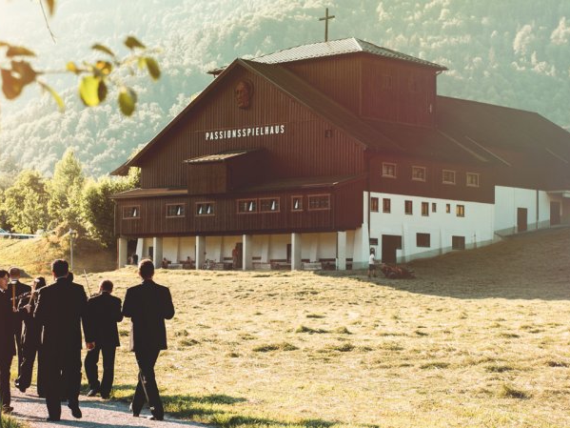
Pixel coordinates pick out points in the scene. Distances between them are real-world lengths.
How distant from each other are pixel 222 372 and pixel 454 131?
57.3m

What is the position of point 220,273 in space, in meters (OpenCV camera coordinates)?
(-3.67, 3.35, 62.03)

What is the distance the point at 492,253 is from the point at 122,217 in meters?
24.7

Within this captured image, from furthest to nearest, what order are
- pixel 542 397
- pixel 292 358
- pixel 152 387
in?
pixel 292 358
pixel 542 397
pixel 152 387

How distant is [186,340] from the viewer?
101ft

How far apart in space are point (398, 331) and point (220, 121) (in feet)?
129

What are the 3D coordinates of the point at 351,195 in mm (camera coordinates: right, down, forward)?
(3819, -1037, 62870)

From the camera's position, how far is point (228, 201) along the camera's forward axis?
220 ft

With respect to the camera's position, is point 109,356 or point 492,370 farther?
point 492,370

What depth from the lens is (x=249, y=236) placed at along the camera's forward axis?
66.5 m

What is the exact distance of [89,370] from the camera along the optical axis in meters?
18.8

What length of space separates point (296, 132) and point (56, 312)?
51.4 m

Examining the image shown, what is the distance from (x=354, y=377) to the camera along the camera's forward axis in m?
24.1

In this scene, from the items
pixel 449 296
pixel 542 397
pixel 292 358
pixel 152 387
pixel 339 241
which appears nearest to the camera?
pixel 152 387

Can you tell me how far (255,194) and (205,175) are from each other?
4.20m

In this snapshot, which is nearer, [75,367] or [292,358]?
[75,367]

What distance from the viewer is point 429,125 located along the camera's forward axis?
249 ft

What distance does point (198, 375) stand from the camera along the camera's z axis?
24.2 m

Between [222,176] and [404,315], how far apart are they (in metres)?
28.6

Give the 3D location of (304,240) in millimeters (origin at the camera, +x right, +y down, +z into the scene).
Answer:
(1128, 1580, 64973)

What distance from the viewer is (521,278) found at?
2213 inches

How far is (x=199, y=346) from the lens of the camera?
30.0 metres

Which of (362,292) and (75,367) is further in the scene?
(362,292)
